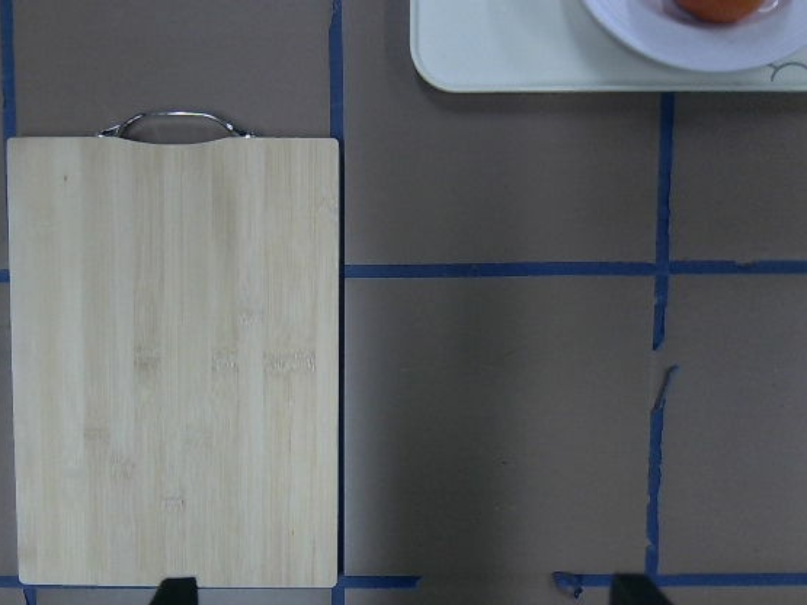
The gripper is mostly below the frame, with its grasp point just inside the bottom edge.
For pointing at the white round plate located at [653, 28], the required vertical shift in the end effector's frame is up.
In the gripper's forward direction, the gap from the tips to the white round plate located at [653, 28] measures 0.324 m.
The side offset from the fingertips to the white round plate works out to 0.193 m to the right.
